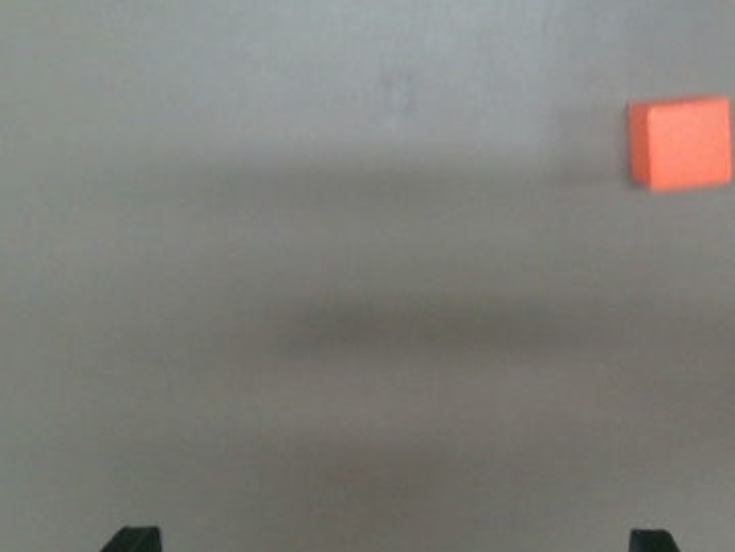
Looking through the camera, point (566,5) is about 481mm away.
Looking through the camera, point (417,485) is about 576mm away.
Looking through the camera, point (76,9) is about 503mm away.
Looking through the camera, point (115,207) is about 535mm away.
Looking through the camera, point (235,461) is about 579mm away.
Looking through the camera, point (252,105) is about 511mm away.
